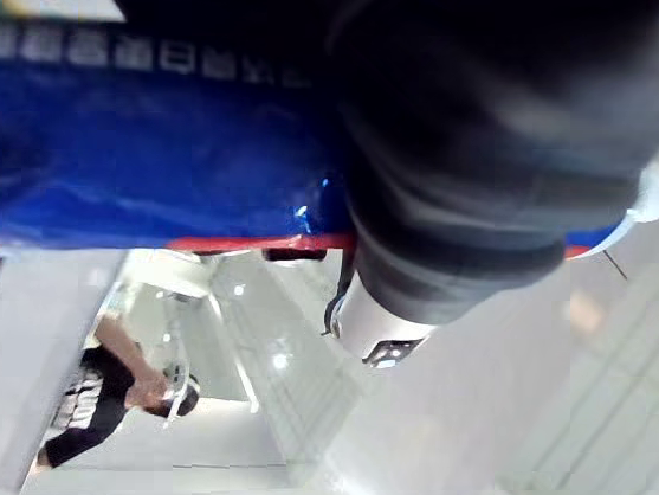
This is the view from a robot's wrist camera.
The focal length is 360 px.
Question: What's the depth of the blue tube at (142, 137) in this frame?
Answer: Maybe 5.4 cm.

Question: Determine whether the surface at (398, 338) is positioned at a distance of less than 20 cm from the camera. True or false?
Answer: true

Question: In this picture, how far from the camera is the surface at (654, 149)?
Answer: About 6.1 cm from the camera.

